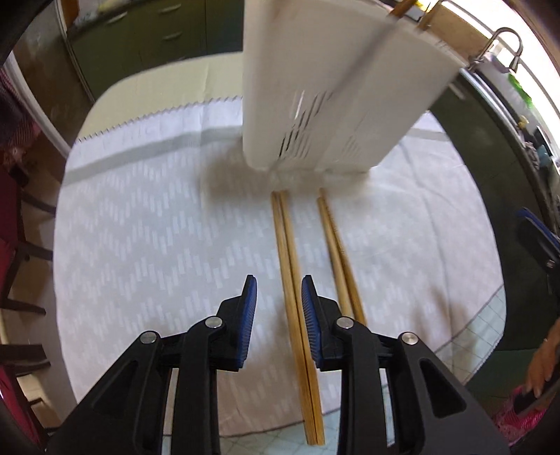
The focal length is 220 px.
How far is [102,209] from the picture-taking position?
0.164 meters

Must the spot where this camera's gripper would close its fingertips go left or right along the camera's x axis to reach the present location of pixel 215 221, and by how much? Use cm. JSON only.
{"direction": "left", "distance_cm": 5.3}

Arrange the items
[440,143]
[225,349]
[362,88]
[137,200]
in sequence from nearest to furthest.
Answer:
[225,349] < [362,88] < [137,200] < [440,143]

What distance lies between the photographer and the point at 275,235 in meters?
0.179

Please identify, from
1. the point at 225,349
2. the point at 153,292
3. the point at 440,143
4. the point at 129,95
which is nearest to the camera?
the point at 225,349

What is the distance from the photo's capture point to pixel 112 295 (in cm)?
14.1

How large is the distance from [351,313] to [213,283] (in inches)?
4.57

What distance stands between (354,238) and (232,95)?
22.2cm

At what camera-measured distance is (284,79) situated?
0.101m

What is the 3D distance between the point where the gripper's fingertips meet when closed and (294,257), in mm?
47

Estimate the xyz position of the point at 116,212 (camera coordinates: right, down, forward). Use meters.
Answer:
(-0.156, -0.017, 0.165)

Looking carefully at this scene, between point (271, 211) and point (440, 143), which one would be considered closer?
point (271, 211)

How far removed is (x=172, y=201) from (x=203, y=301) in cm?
9.2

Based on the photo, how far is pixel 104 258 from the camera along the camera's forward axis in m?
0.150

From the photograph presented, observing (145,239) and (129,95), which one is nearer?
(145,239)

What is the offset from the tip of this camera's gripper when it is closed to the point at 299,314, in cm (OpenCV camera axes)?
(1.7, 3.1, 2.9)

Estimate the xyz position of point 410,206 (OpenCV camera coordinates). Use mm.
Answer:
(150, -26, 210)

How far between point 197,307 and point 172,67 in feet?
1.189

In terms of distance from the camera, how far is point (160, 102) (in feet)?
0.710

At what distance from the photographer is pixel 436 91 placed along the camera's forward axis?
9.5 centimetres

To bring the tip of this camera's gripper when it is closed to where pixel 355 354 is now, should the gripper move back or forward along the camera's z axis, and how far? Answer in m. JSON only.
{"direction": "back", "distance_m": 0.070}

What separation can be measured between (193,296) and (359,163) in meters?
0.193

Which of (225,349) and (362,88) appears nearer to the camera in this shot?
(225,349)

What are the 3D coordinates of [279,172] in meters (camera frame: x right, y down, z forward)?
(0.002, -0.054, 0.199)

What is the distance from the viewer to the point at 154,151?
0.628 feet

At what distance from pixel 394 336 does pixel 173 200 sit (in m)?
0.240

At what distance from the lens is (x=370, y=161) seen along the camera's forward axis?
192 mm
